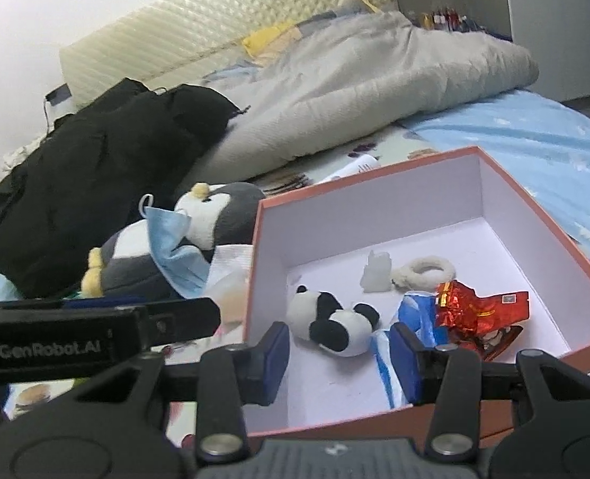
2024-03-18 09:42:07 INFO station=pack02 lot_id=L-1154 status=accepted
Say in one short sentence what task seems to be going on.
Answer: A gripper seems to be sorting or packing small items into a box on a bed.
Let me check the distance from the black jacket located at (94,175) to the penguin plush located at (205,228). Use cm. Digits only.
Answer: 33.4
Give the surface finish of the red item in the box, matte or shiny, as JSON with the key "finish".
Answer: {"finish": "shiny"}
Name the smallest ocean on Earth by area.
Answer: The Arctic Ocean
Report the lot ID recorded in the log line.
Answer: L-1154
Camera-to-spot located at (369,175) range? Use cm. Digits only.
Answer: 50.1
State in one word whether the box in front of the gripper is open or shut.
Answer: Open
